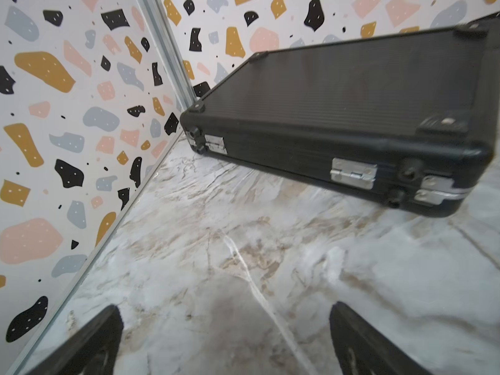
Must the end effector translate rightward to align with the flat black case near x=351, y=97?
yes

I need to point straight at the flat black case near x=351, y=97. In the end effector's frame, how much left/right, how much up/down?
You'd move 118 millimetres right and 75 millimetres up.

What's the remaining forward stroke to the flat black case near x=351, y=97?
Around 152 millimetres forward.

